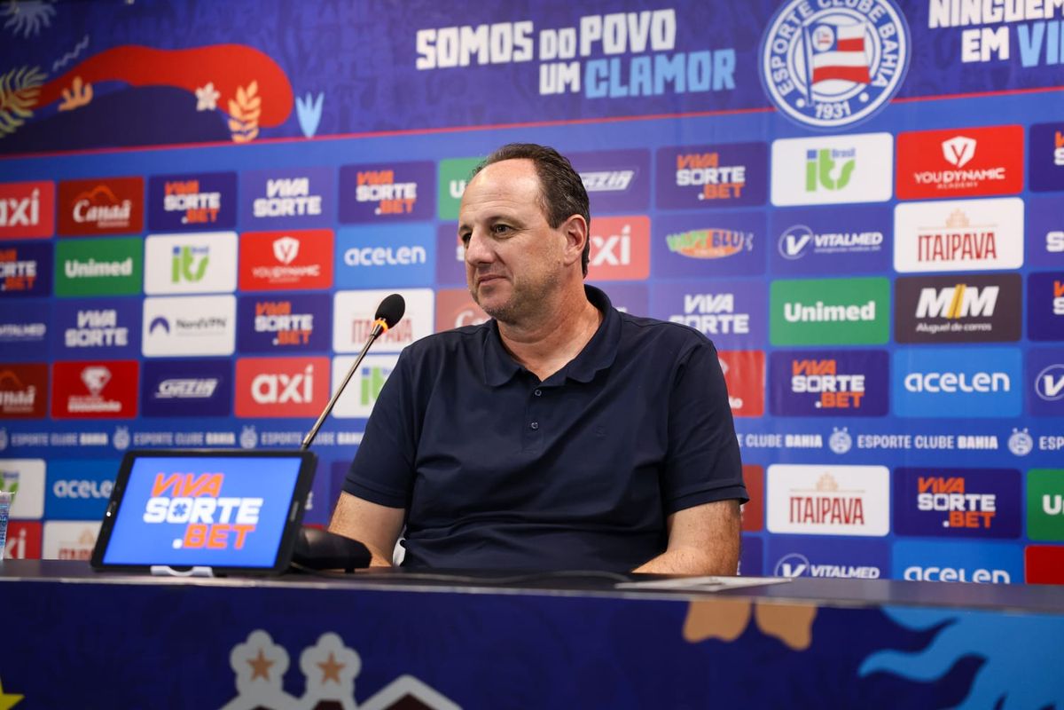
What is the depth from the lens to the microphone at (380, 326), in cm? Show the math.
Opposite edges: (396, 293), (308, 449)
Physical span across the line of sight ~ 22.8 cm
Span in the image = sqrt((396 - 308)**2 + (449 - 293)**2) = 179 px
Focal length ~ 3640 px
Distance = focal length * physical span / span in the image = 3640 * 22.8 / 179 = 463.6 cm
